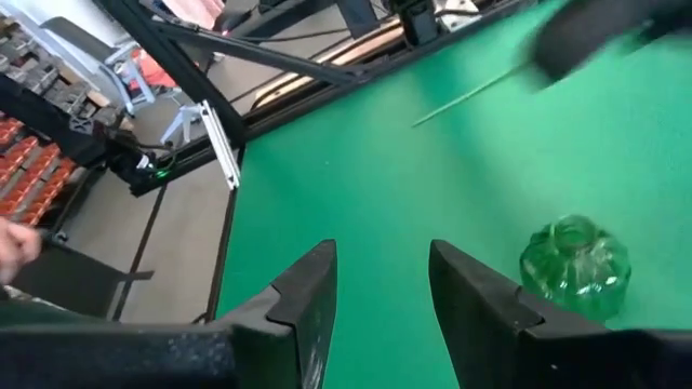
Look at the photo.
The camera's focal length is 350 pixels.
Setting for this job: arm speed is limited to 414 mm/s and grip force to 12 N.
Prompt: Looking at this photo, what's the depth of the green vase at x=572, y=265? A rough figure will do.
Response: 22 cm

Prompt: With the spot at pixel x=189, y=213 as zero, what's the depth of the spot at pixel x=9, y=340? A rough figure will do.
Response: -212 cm

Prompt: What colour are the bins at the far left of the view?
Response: Orange-red.

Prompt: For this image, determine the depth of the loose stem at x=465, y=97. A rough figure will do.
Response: 46 cm

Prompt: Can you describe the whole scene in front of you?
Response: I'm looking over a flat work surface with a rounded, see-through vessel on the right and a thin stick-like item near a blurry dark shape at the top. Two dark fingers reach in from the bottom edge. Beyond the surface there is a dark frame, a chair, rows of bins and part of a person's hand.

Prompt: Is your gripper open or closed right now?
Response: My gripper is open, with a gap between its two fingers.

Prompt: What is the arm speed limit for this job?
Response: The arm speed limit is 414 mm/s.

